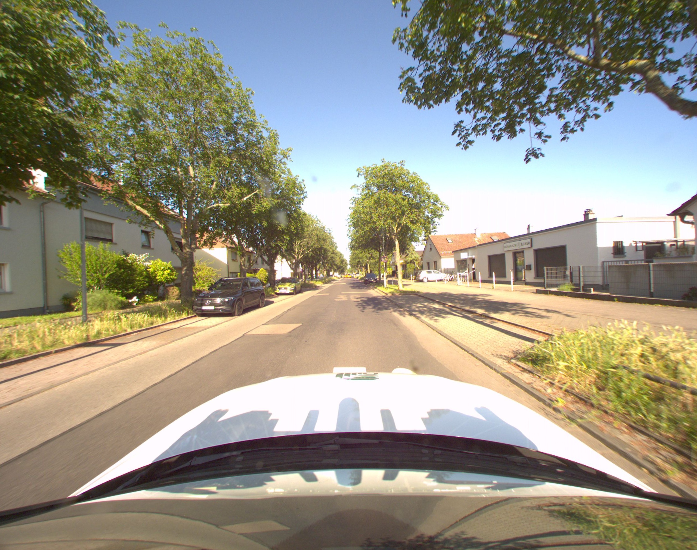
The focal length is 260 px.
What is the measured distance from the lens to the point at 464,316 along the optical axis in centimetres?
866

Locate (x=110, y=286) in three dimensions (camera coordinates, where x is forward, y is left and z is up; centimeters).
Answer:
(1500, 1395, -74)

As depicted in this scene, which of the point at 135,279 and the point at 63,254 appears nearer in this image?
the point at 63,254

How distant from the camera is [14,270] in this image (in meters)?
12.2

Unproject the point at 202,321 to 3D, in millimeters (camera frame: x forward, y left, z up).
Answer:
(10096, 5858, -1837)

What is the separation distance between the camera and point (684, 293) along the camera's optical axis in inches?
308

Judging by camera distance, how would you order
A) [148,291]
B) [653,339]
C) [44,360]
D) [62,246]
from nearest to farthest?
[653,339] < [44,360] < [62,246] < [148,291]

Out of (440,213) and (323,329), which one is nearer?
(323,329)

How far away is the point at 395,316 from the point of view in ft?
30.8

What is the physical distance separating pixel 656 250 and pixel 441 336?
14.7 meters

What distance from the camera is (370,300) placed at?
15.2m

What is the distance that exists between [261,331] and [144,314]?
4.99m

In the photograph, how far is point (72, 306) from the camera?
1469cm

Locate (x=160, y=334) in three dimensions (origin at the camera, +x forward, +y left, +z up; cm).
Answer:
(786, 582, -182)

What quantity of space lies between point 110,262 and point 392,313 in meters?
15.9

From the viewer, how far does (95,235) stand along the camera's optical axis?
16.7m

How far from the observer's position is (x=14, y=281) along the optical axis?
12.2 metres

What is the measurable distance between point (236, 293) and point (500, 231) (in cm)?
3881

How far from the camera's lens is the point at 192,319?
1065 cm

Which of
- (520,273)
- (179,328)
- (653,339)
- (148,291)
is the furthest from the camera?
(520,273)

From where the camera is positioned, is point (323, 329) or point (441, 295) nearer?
point (323, 329)

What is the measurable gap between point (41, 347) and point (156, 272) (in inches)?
546

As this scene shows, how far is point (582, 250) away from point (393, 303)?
10328 millimetres
